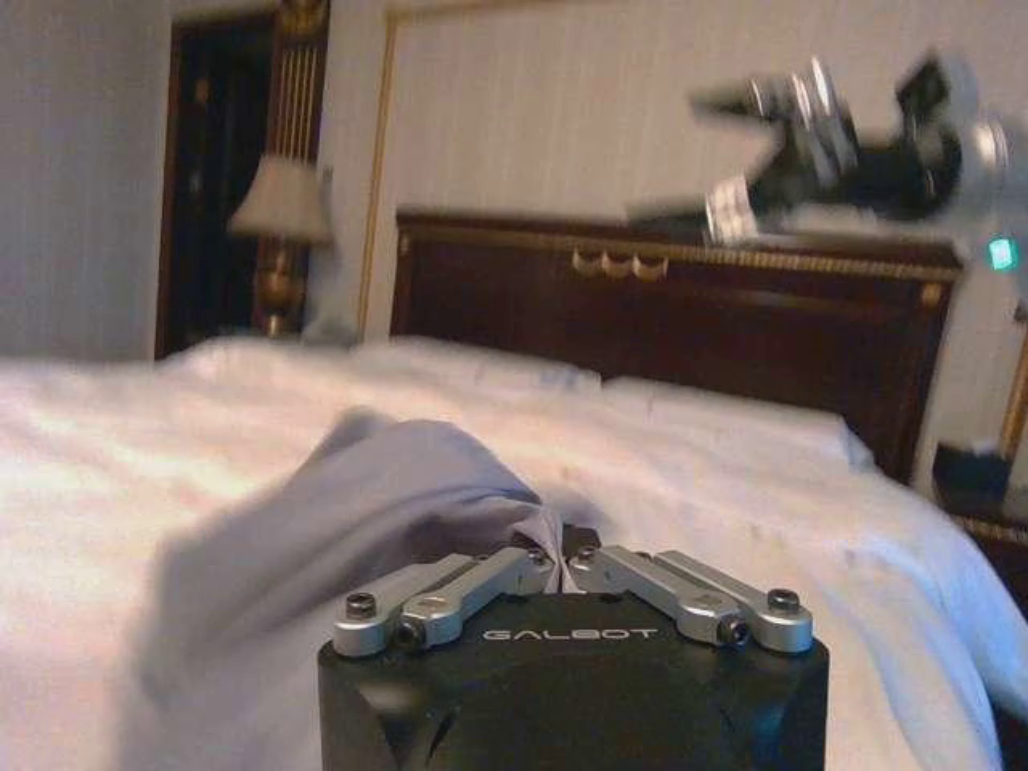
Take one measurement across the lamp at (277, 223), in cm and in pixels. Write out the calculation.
Real size ≈ 64.1 cm
Endpoints: (261, 158), (300, 311)
Size in pixels = √((300 − 261)² + (311 − 158)²) = 158 px
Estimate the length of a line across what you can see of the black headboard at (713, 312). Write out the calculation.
Real size ≈ 191.6 cm
Endpoints: (399, 235), (934, 366)
Size in pixels = √((934 − 399)² + (366 − 235)²) = 551 px
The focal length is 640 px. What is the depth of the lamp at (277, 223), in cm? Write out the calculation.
Distance from the camera = focal length × real size / size in pixels = 640 × 64.1 / 158 = 259.6 cm
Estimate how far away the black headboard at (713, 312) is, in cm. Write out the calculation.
Distance from the camera = focal length × real size / size in pixels = 640 × 191.6 / 551 = 222.5 cm
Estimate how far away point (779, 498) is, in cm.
100.3
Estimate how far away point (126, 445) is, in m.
0.883
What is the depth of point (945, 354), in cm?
173.4
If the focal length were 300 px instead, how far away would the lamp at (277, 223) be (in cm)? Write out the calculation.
Distance from the camera = focal length × real size / size in pixels = 300 × 64.1 / 158 = 121.7 cm
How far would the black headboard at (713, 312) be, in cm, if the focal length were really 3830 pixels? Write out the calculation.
Distance from the camera = focal length × real size / size in pixels = 3830 × 191.6 / 551 = 1331.8 cm
